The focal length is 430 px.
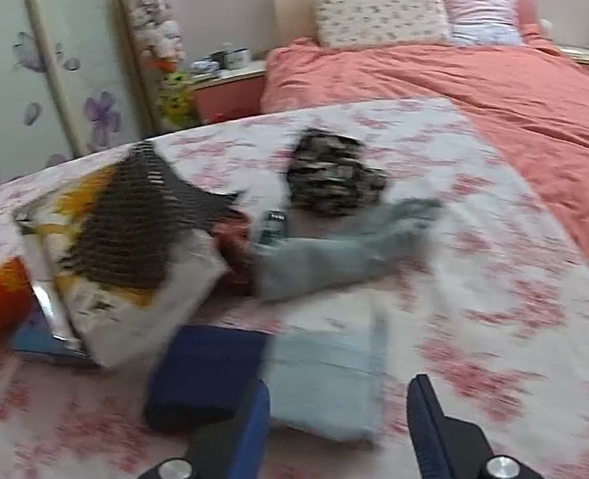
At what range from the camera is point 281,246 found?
23.7 centimetres

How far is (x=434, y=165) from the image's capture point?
1.129 ft

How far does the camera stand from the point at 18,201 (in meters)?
0.476

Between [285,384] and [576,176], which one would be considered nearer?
[285,384]

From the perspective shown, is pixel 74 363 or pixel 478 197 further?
pixel 478 197

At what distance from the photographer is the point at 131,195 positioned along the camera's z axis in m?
0.218

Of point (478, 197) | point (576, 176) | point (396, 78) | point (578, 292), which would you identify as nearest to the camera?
point (578, 292)

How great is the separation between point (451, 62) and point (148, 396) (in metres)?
1.894

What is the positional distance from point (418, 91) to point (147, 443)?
1.445 meters

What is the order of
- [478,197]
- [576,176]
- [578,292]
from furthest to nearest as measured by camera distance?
[576,176]
[478,197]
[578,292]

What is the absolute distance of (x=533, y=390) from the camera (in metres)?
0.161

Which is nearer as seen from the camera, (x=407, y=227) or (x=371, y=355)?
(x=371, y=355)

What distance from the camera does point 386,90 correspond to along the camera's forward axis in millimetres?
1415

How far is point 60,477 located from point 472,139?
0.420 metres

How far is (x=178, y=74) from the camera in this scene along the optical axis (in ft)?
7.357

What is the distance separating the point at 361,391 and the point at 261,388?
0.214ft

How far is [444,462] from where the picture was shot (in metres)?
0.075

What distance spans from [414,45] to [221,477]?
2242 millimetres

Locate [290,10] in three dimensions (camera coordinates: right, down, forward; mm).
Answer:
(-51, -1278, 2115)

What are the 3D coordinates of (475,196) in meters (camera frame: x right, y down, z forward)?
(0.135, -0.035, 0.298)

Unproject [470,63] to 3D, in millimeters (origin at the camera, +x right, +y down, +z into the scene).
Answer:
(749, -806, 1657)

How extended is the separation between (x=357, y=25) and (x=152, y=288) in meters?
2.146

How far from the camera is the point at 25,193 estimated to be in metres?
0.492
